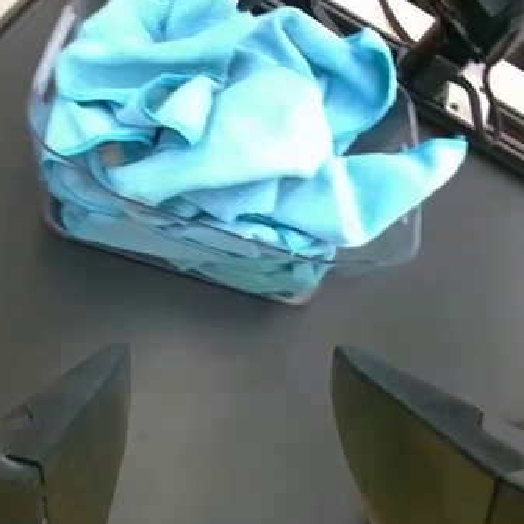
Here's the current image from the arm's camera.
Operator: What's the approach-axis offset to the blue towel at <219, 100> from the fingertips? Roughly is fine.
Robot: 20 cm
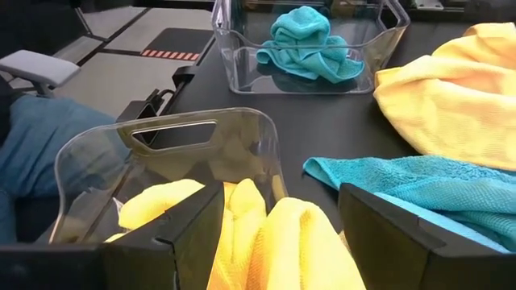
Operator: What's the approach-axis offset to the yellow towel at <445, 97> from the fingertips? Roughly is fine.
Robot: 19 cm
